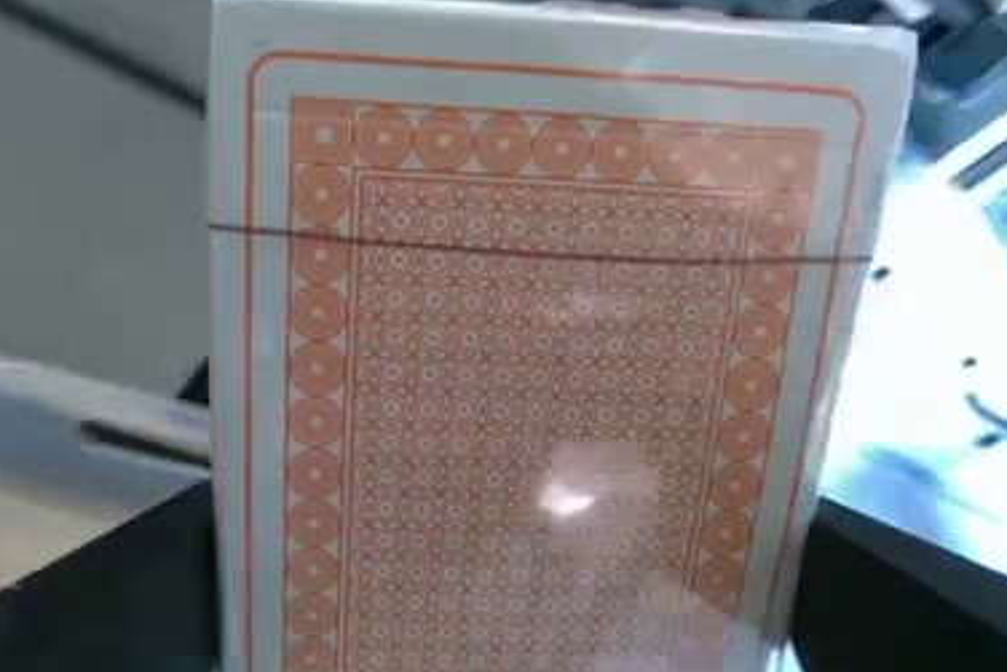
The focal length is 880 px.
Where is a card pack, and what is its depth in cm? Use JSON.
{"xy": [545, 421], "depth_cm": 9.0}
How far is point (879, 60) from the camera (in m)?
0.081
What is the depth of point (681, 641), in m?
0.099
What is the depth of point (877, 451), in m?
2.861
